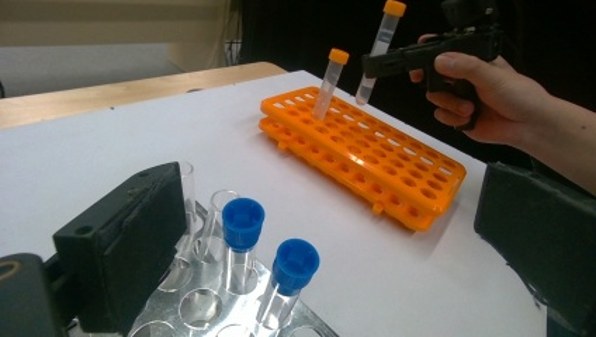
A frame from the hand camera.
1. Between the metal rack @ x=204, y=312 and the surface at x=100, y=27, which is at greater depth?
The surface at x=100, y=27.
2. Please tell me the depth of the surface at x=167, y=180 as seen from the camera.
0.08 metres.
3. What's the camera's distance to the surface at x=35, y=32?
1.19 metres.
